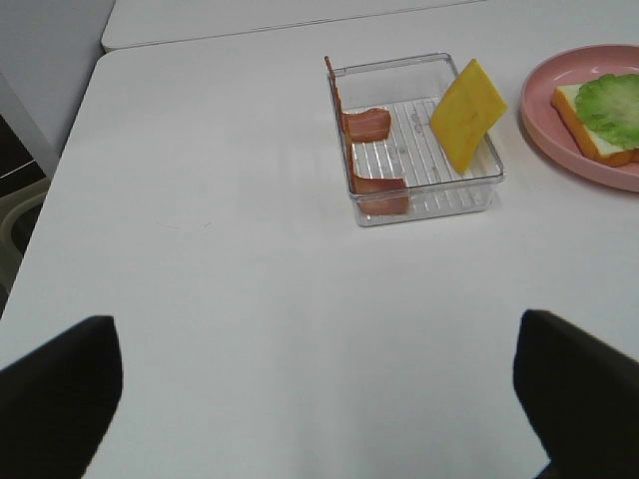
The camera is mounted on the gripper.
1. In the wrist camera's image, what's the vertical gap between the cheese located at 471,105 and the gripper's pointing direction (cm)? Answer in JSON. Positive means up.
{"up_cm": 0.6}
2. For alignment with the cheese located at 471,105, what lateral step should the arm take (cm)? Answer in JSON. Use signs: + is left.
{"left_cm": -15.0}
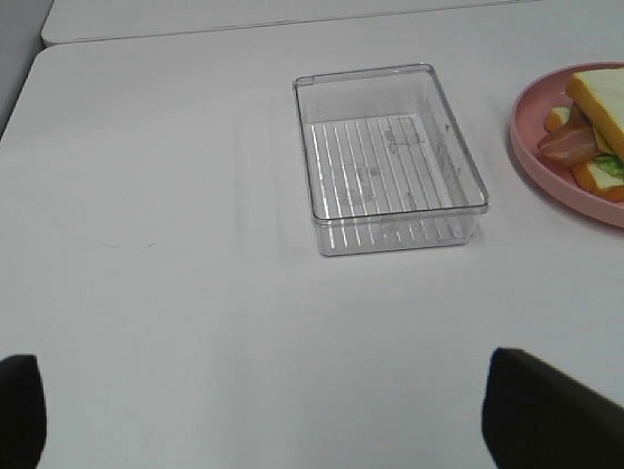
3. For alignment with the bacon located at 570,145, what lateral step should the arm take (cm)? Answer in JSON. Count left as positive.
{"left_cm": -26.2}
